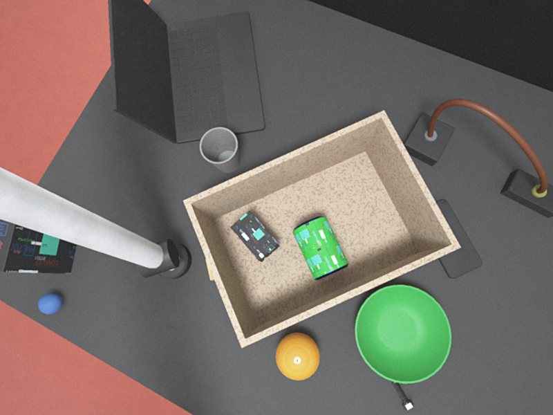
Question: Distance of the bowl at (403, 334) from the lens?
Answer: 71.2 centimeters.

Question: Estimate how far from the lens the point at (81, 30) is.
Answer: 190.9 centimeters.

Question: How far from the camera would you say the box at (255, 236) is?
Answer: 71.3 centimeters.

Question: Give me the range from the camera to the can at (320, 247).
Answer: 68.4 centimeters.

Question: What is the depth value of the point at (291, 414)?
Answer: 70.1 centimeters.

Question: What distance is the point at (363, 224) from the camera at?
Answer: 76.0 centimeters.

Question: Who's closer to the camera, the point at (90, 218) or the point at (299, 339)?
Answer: The point at (90, 218).

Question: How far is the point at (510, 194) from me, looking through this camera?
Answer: 73.3 centimeters.

